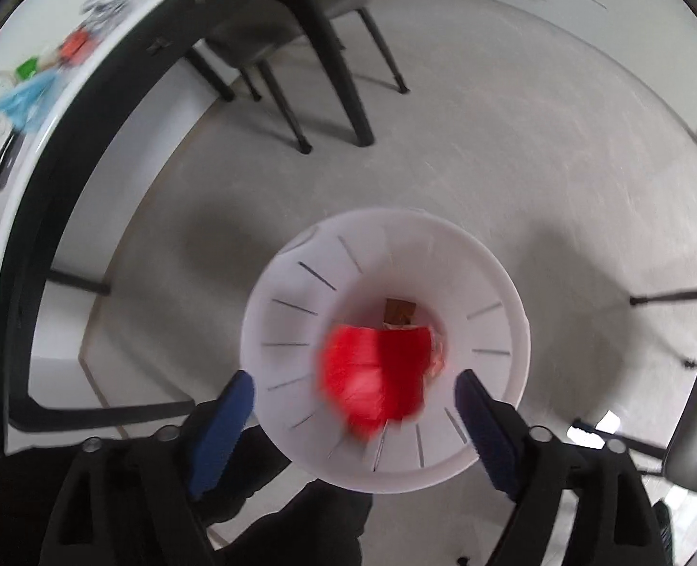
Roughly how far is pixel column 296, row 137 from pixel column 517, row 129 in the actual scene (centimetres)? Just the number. 69.9
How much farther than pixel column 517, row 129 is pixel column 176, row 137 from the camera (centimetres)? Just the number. 25.2
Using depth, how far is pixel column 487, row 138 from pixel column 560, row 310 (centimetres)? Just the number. 54.8
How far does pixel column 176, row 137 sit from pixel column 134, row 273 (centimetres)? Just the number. 59.3
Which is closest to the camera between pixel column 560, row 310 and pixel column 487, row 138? pixel column 560, row 310
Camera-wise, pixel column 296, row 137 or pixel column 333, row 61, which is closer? pixel column 333, row 61
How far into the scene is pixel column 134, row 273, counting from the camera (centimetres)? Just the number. 93.9
